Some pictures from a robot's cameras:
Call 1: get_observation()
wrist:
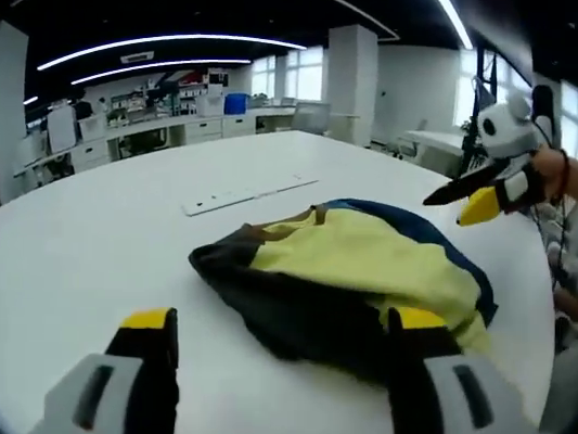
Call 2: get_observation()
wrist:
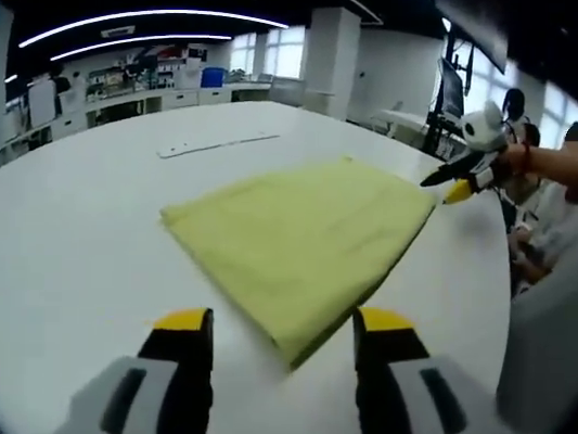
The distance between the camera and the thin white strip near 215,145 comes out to 46cm.
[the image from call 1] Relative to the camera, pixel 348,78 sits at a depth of 350cm.
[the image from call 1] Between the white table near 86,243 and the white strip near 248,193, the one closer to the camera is the white table.
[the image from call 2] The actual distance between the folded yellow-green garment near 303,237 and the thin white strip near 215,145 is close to 33cm.
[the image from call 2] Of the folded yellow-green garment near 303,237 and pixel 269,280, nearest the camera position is pixel 269,280.
